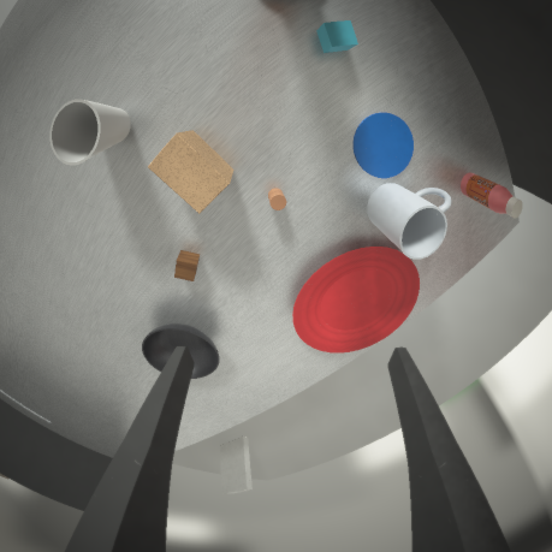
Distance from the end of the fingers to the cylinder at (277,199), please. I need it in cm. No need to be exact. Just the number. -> 23
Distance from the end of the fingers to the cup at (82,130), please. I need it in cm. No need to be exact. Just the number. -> 34
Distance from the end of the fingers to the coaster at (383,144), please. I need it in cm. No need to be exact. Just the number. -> 32
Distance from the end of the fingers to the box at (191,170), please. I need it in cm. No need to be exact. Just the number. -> 20
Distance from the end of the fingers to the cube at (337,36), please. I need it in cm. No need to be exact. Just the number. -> 33
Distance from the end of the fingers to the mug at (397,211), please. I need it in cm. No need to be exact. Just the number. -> 25
